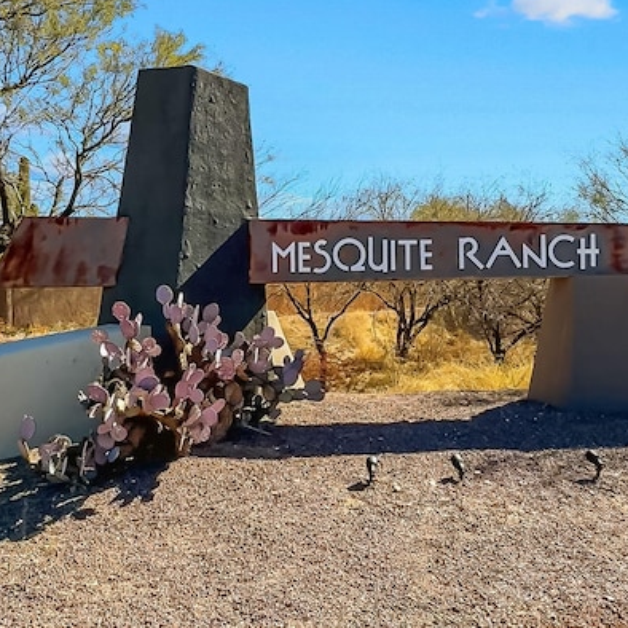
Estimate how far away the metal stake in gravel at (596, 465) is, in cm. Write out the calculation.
Edge pixels: (587, 449), (598, 480)
True size ≈ 21.8 cm
Apparent size = √((598 − 587)² + (480 − 449)²) = 33 px
Focal length ≈ 820 px
Depth = focal length × true size / apparent size = 820 × 21.8 / 33 = 541.7 cm
